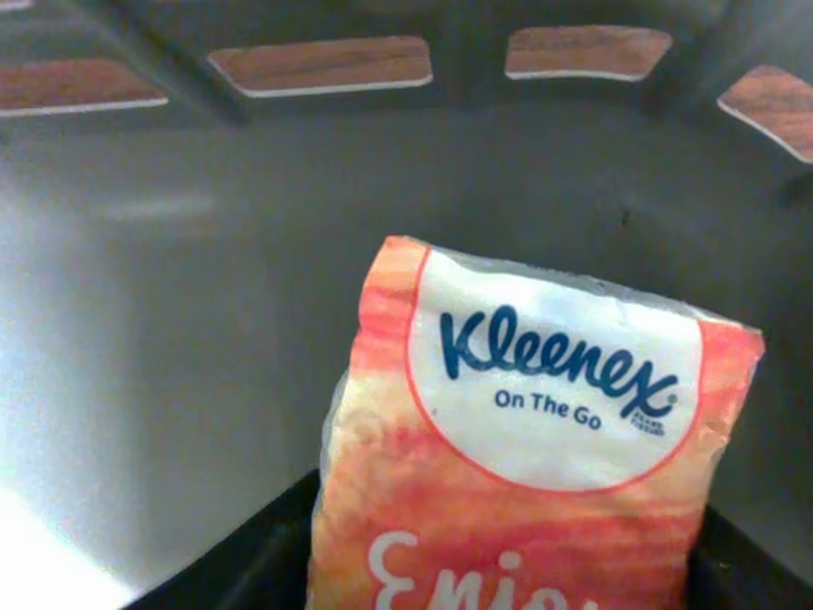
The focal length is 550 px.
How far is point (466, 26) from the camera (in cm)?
6.2
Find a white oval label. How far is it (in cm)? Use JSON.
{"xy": [553, 366], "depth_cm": 6.2}
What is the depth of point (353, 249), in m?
0.09
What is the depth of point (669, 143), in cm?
8.4
